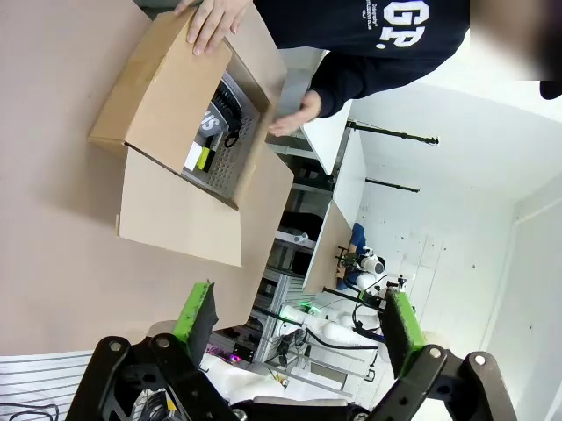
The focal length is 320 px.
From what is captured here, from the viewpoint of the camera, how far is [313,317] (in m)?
1.967

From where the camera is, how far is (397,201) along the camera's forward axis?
324.5cm

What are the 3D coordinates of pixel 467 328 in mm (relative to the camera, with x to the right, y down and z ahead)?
(1841, 1126, 2657)

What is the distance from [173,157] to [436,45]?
574 millimetres

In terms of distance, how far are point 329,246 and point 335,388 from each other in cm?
94.9

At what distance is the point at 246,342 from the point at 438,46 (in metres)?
1.982

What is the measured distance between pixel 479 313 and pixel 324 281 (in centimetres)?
181.7

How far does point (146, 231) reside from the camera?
1.422ft

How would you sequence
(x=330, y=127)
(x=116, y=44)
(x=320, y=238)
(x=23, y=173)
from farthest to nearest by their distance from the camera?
1. (x=320, y=238)
2. (x=330, y=127)
3. (x=116, y=44)
4. (x=23, y=173)

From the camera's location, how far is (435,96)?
1.825 meters

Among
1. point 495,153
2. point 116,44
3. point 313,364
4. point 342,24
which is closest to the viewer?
point 116,44

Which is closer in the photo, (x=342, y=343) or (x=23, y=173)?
(x=23, y=173)

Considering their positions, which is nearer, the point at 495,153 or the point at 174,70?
the point at 174,70

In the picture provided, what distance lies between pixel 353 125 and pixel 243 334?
5.146 ft

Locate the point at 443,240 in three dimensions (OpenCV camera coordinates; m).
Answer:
(1.645, 0.262, 2.976)

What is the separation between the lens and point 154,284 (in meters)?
0.644

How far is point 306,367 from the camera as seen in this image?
2.504m

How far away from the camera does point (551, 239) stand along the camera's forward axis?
190.8 cm

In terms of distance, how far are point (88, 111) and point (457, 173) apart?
3.101 m

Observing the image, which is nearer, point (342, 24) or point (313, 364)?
point (342, 24)

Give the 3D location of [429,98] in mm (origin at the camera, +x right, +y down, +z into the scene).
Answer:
(984, -777, 1874)

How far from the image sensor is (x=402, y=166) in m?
3.076

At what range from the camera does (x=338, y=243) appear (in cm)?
230.0
